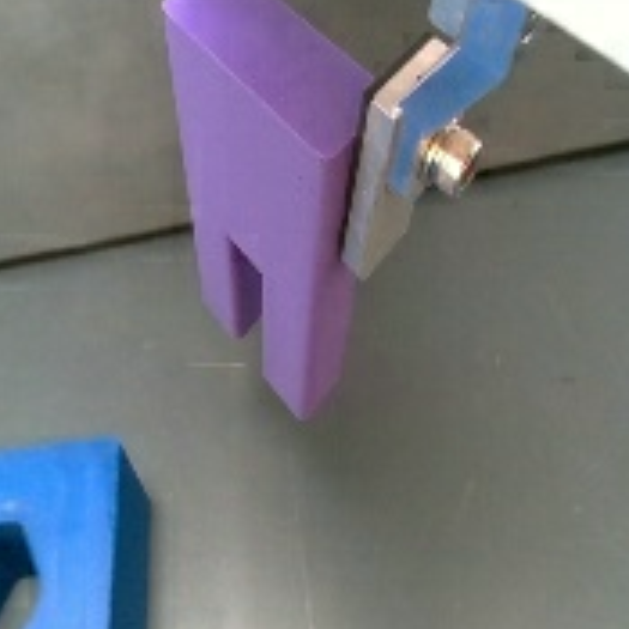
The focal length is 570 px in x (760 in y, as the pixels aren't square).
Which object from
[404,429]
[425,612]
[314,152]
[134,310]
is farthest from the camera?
[134,310]

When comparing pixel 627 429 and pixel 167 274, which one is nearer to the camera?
pixel 627 429

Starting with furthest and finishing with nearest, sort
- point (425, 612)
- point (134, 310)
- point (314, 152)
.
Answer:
point (134, 310) → point (425, 612) → point (314, 152)

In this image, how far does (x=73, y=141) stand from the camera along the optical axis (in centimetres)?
29.6

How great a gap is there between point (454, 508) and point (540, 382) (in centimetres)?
6.5

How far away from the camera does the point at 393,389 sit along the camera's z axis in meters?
0.278

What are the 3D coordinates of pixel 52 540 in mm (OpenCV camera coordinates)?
(-94, 61, 196)

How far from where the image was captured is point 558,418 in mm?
272

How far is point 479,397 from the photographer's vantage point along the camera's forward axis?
0.907ft

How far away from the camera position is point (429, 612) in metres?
0.236

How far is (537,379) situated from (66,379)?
0.232m

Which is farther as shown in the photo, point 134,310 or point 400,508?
point 134,310

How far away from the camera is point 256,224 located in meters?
0.159

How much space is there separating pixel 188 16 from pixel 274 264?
5.6 centimetres

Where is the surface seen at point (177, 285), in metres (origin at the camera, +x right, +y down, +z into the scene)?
(-0.075, -0.012, 0.305)

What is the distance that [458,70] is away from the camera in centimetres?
11.4

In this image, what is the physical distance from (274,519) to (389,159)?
16.4 centimetres

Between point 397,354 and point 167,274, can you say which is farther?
point 167,274

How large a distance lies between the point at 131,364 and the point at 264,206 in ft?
0.529

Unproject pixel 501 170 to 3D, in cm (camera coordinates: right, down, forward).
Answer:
(10.8, -6.3, 33.9)

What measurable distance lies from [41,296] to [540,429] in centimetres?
26.1

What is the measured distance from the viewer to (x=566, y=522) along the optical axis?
25.2cm

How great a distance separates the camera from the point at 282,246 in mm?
154
